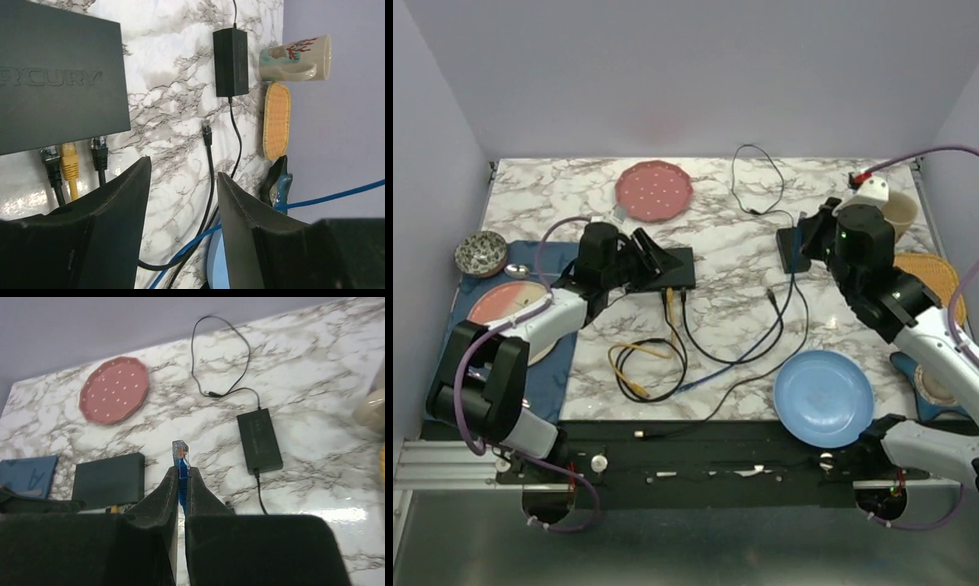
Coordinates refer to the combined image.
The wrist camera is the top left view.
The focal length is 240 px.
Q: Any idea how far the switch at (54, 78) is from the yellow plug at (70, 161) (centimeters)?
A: About 6.6cm.
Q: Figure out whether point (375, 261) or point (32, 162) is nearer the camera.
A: Point (375, 261).
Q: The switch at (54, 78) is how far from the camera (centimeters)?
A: About 17.1cm.
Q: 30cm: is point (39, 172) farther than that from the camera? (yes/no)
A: No.
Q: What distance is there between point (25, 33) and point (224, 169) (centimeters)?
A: About 35.9cm.
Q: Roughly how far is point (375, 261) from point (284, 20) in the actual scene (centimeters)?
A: About 80.9cm.
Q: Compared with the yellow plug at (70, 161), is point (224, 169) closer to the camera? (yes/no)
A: No.
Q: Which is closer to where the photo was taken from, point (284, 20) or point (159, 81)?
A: Point (159, 81).
